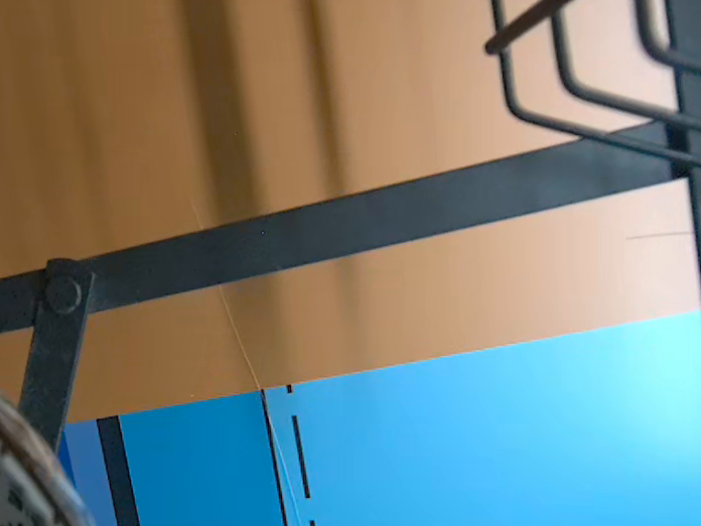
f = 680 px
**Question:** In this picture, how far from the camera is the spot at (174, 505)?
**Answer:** 28.7 cm

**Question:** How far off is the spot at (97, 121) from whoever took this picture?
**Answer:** 27.1 cm

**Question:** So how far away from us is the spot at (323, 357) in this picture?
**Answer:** 29.4 cm

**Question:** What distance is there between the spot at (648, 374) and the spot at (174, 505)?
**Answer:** 19.6 cm

